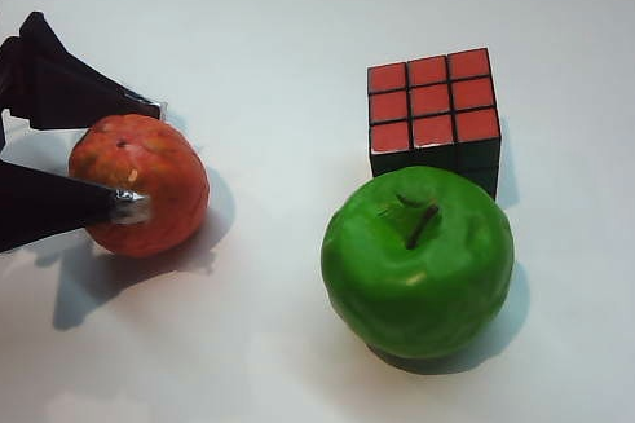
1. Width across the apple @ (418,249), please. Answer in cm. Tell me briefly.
The breadth of the apple @ (418,249) is about 7.7 cm.
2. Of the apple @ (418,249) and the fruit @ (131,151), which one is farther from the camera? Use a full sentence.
In this photo, of the fruit @ (131,151) and the apple @ (418,249), the more distant one is the fruit.
